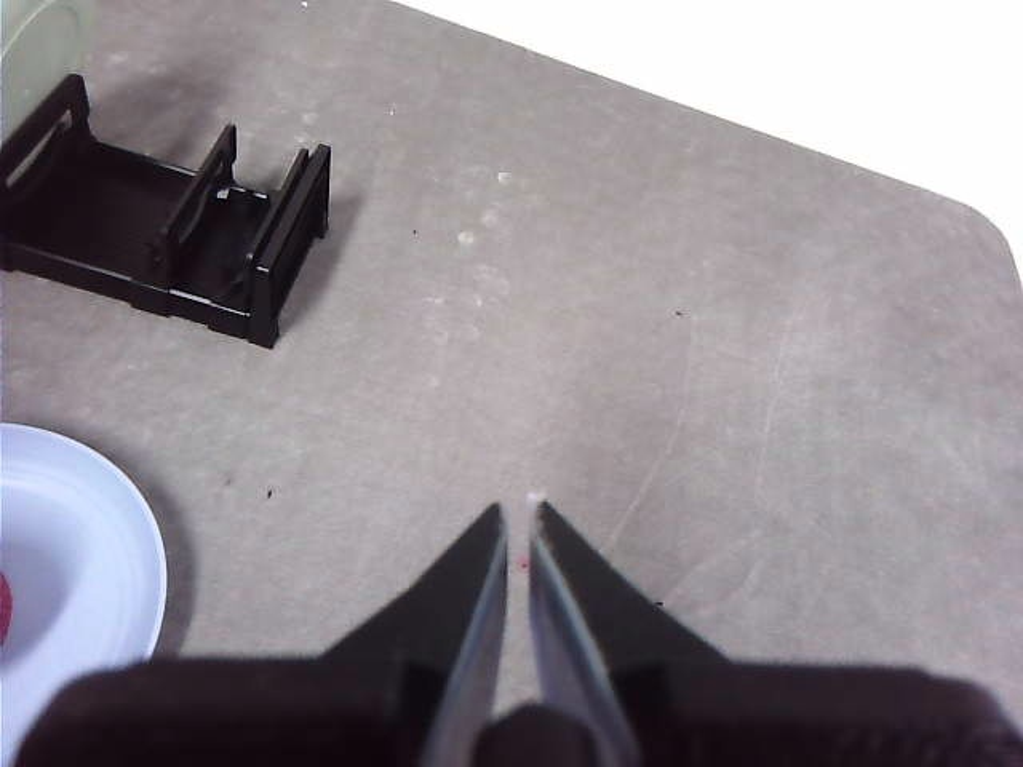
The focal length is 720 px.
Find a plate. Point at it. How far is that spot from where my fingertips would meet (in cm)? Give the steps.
Where the fingertips would meet: at (523, 520), depth ≈ 13.4 cm
Plate: at (83, 563), depth ≈ 38.5 cm
Forward = object depth - fingertip depth = 38.5 - 13.4 = 25.1 cm
Right of the fingertips ≈ -23.4 cm
Down from the fingertips ≈ 7.1 cm
Total distance = √(forward² + right² + down²) = √(25.1² + (-23.4)² + 7.1²) = 35.0 cm
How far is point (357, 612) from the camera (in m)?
0.408
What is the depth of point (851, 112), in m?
0.731
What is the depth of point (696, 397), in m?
0.557
